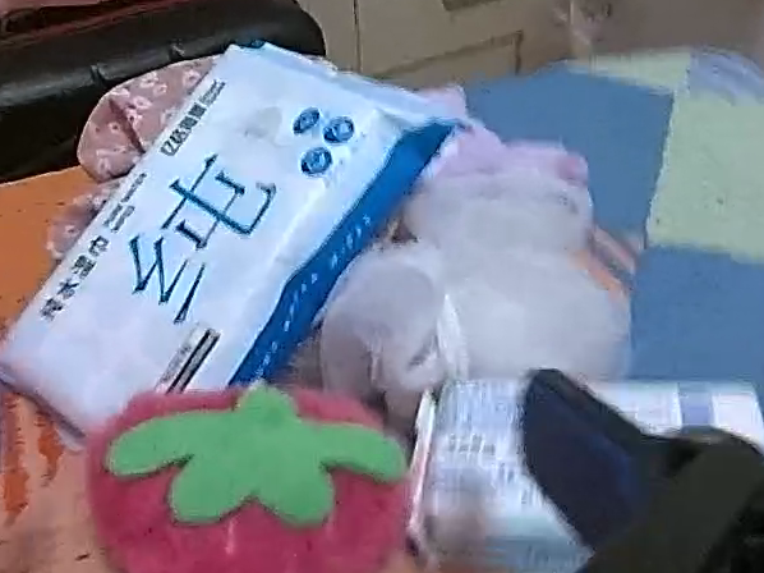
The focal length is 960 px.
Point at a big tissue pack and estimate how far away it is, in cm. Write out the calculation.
Position in the image: (222, 243)
Edges: (86, 431), (346, 75)
Size in pixels = √((346 − 86)² + (431 − 75)²) = 441 px
Real size ≈ 11.3 cm
Depth = focal length × real size ÷ size in pixels = 960 × 11.3 ÷ 441 = 24.6 cm
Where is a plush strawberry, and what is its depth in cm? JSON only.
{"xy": [243, 516], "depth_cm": 16.9}
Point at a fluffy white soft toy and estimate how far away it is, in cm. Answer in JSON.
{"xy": [492, 289], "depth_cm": 22.1}
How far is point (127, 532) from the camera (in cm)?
17.4
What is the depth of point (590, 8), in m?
1.183
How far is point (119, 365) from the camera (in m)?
0.226
